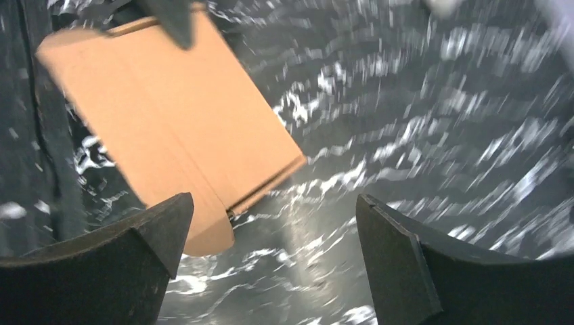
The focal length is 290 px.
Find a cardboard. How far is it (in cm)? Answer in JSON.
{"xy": [172, 105], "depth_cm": 24.8}
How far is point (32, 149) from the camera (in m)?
0.334
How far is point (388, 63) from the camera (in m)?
0.405
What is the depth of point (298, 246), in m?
0.338
